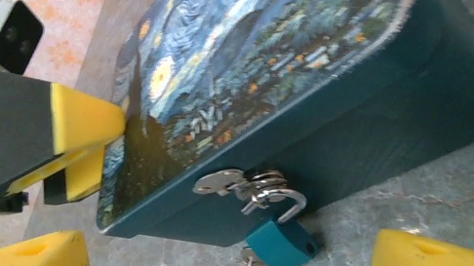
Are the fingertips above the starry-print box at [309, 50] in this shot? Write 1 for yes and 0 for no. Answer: 0
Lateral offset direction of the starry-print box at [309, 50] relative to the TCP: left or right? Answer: right
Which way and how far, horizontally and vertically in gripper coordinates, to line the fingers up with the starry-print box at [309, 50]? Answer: right by 0.9 in, then up by 1.6 in
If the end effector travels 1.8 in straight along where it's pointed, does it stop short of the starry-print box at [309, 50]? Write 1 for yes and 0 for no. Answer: 0
